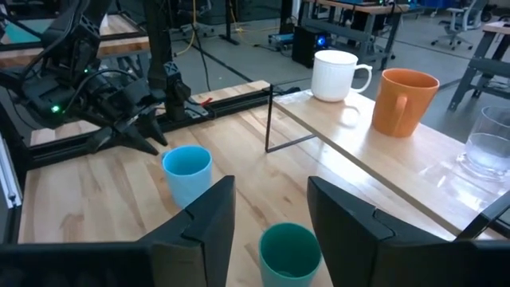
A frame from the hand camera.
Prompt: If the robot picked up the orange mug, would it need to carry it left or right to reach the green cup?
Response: Left.

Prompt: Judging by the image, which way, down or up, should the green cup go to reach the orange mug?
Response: Up.

